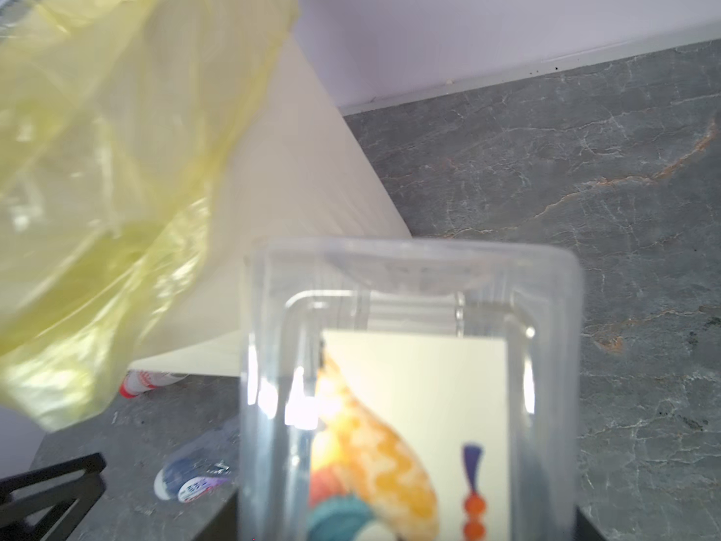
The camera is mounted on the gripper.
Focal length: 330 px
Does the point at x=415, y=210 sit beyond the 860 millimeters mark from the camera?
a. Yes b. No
b. No
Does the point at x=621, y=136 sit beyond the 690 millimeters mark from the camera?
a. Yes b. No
b. No
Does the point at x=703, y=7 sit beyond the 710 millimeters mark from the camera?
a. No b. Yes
a. No
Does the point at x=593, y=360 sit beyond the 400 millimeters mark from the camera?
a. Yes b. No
b. No
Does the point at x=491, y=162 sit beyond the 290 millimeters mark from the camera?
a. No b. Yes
b. Yes
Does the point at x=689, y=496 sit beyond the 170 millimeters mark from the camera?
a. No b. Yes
b. Yes
